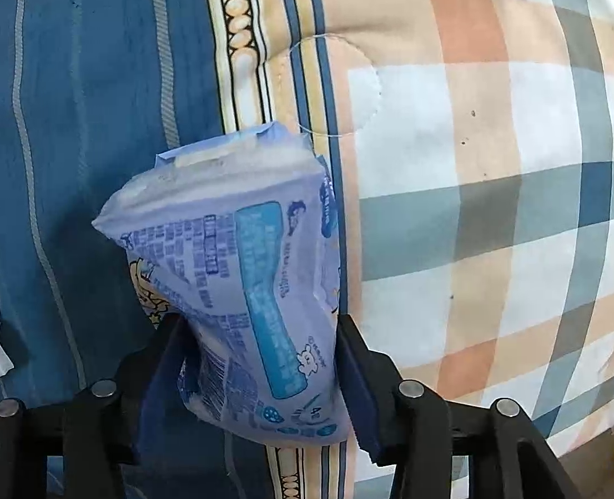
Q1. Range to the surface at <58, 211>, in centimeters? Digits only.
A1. 10.5

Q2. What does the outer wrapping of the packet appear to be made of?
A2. It appears to be made of thin, flexible plastic film.

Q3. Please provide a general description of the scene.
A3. A gripper with two black fingers is positioned around a crinkled, light blue and lavender packet with printed text and cartoon figures. The packet rests on fabric that has a dark blue striped section on the left and a checked section on the right. A decorative striped band runs between the two sections.

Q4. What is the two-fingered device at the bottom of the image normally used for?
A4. It is normally used for grasping and holding objects.

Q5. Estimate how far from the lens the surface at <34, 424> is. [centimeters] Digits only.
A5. 5.4

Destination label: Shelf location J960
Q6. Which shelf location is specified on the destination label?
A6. The specified shelf location is J960.

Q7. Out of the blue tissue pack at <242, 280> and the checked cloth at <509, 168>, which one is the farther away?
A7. checked cloth

